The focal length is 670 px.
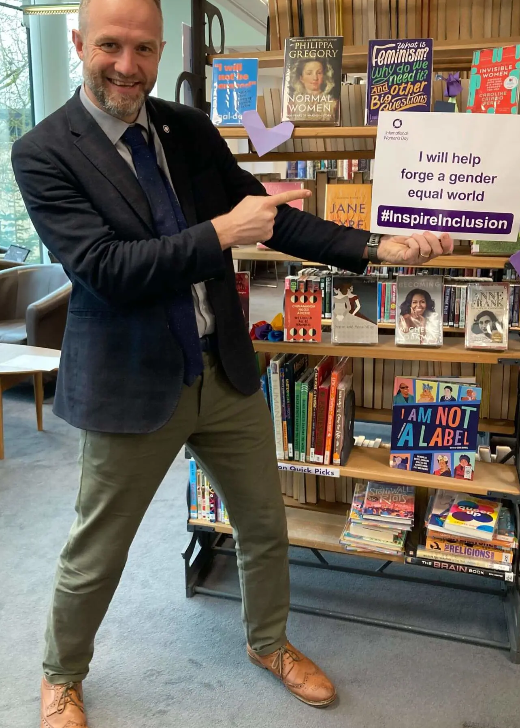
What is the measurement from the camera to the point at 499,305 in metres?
2.00

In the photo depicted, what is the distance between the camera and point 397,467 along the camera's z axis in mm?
2196

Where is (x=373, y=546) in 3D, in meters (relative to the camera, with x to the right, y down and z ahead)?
(0.37, 0.60, 2.23)

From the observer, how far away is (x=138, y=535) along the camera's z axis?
2845 mm

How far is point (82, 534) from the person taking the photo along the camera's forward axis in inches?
65.3

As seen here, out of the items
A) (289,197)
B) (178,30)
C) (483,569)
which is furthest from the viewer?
(178,30)

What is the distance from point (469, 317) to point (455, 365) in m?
0.78

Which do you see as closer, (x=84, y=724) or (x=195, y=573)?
(x=84, y=724)

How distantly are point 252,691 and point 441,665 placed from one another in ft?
1.94

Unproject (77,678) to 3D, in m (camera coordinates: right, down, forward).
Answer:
(-0.49, 0.85, 1.81)

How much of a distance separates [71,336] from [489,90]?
1294 mm

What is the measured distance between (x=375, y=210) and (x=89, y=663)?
155cm

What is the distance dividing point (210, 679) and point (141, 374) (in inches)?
40.6

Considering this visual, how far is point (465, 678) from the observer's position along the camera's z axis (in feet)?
6.62

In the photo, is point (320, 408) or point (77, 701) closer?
point (77, 701)

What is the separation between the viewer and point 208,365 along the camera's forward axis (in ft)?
5.50

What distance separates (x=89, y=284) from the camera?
1.42 meters

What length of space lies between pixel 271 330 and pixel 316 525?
0.73 m

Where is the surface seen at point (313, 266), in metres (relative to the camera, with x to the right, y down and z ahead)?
(0.28, -0.52, 3.59)

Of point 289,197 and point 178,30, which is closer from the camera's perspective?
point 289,197

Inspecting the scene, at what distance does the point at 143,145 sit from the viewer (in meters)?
1.55

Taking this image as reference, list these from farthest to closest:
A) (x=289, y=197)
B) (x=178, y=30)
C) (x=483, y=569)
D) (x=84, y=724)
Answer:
(x=178, y=30), (x=483, y=569), (x=84, y=724), (x=289, y=197)

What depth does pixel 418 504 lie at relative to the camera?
241 centimetres
